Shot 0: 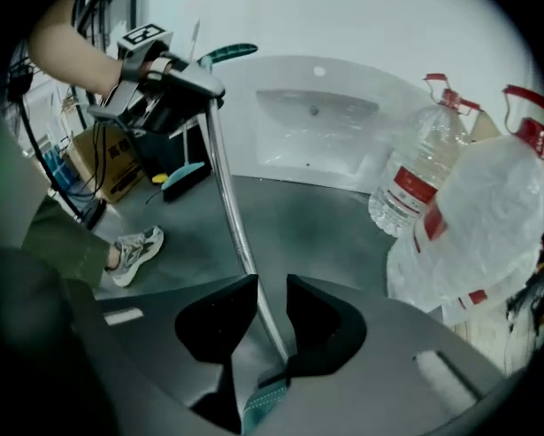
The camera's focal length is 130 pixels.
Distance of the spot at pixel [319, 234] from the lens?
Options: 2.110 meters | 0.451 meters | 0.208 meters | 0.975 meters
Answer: 0.451 meters
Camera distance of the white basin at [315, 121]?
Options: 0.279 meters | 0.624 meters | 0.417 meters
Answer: 0.417 meters
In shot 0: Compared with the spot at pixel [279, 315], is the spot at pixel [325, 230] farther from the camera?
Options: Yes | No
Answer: Yes
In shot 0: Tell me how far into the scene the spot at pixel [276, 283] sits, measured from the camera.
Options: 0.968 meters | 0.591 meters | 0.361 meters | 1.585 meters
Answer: 0.361 meters
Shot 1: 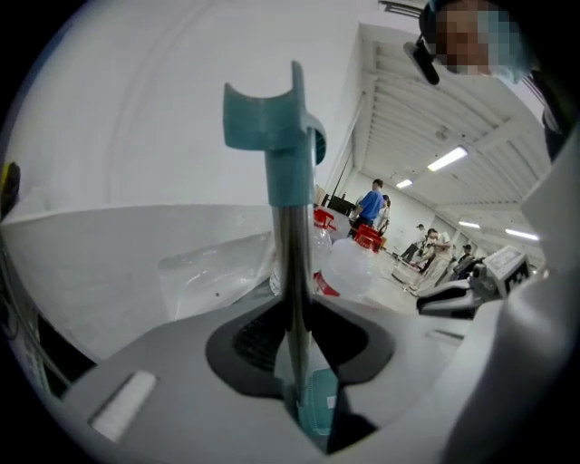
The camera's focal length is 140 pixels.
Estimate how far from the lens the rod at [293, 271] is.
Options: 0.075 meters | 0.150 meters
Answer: 0.075 meters
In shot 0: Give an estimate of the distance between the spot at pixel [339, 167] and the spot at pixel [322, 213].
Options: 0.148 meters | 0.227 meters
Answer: 0.227 meters
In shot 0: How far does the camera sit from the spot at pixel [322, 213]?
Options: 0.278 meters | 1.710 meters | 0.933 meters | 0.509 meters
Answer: 0.509 meters
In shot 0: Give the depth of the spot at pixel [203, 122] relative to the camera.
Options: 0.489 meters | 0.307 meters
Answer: 0.489 meters
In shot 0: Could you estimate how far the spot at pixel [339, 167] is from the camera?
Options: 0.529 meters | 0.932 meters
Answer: 0.529 meters
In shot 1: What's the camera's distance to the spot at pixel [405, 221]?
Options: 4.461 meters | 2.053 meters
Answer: 4.461 meters
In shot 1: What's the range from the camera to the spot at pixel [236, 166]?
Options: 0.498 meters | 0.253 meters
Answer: 0.498 meters
